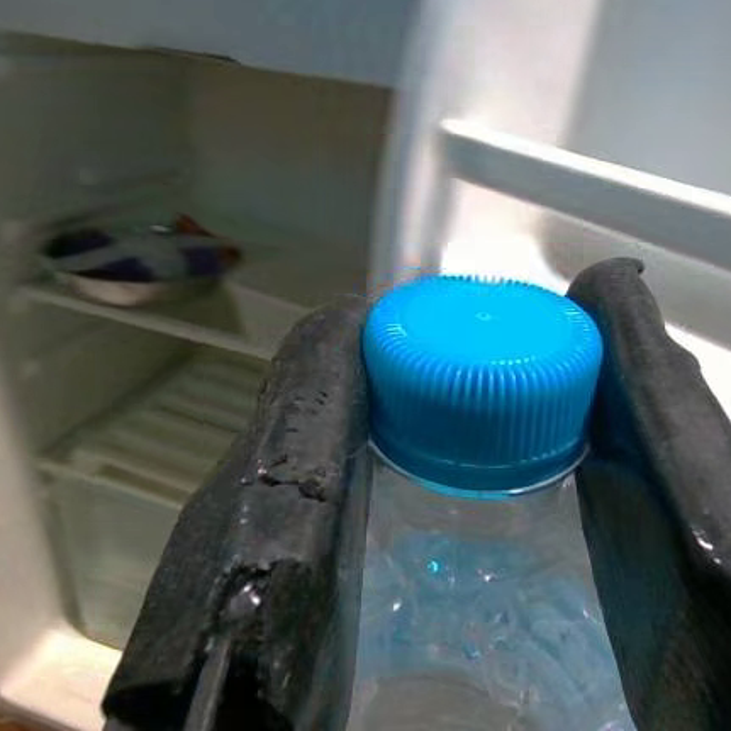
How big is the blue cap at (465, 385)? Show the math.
True span ≈ 2.5 cm
Opposite edges: (370, 377), (591, 396)
Span in the image = √((591 − 370)² + (396 − 377)²) = 222 px
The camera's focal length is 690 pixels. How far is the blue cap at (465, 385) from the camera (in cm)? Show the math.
Distance from the camera = focal length × true span ÷ span in the image = 690 × 2.5 ÷ 222 = 7.8 cm
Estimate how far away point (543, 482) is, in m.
0.078
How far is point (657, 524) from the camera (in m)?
0.062
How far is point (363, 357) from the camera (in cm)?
8.2
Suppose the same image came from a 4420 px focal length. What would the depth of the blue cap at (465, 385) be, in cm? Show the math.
Distance from the camera = focal length × true span ÷ span in the image = 4420 × 2.5 ÷ 222 = 49.8 cm
